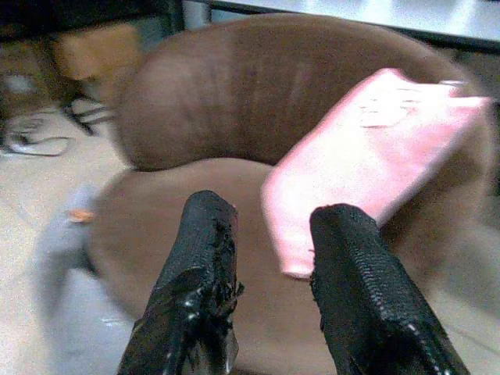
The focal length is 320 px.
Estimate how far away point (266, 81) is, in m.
0.815
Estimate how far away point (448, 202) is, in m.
0.478
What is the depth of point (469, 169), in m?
0.477
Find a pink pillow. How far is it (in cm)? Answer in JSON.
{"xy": [387, 136], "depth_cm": 47.0}
